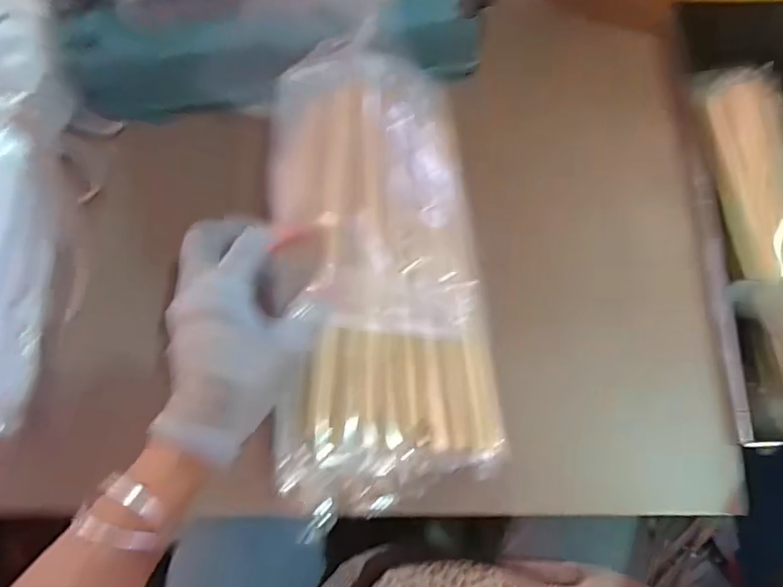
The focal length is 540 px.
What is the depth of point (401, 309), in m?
0.340
